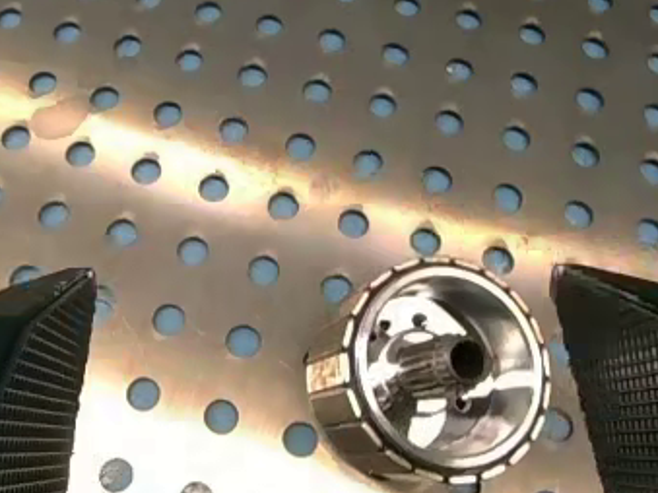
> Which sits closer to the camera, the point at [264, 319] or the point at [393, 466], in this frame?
The point at [393, 466].
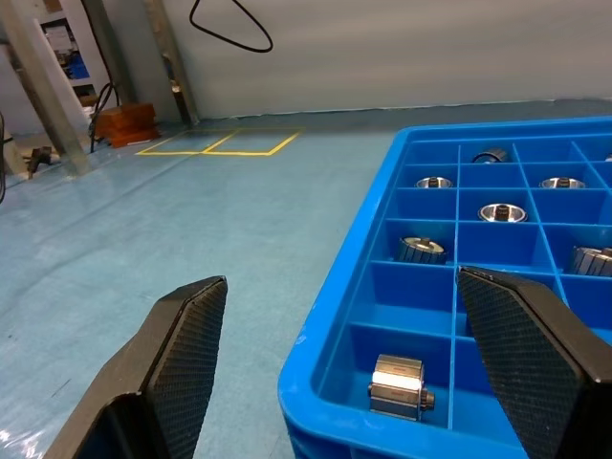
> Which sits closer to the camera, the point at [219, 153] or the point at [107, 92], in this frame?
The point at [219, 153].
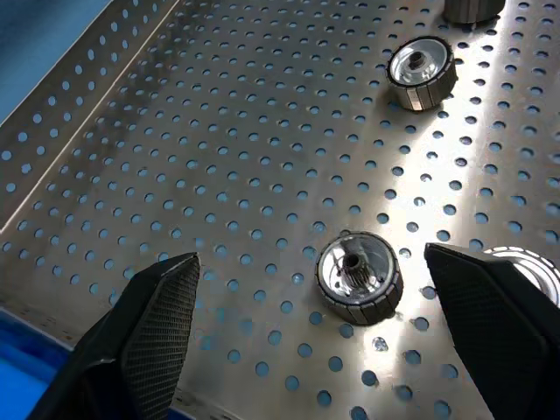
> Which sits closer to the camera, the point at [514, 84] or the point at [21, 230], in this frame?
The point at [514, 84].
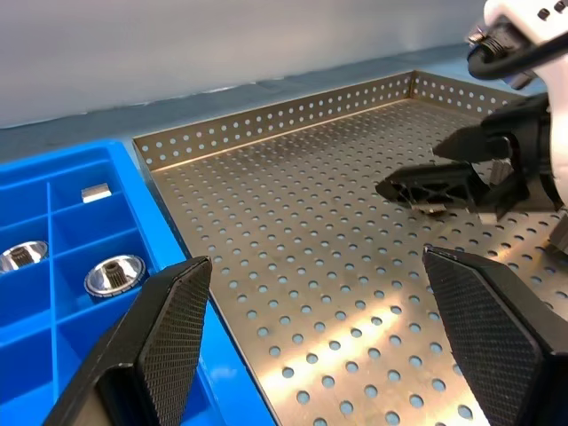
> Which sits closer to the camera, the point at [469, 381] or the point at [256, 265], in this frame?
The point at [469, 381].
